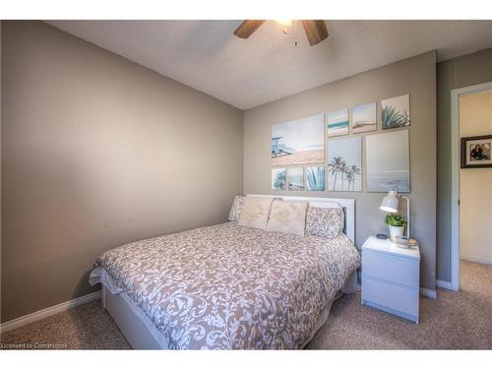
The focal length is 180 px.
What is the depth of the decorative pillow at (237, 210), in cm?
283.2
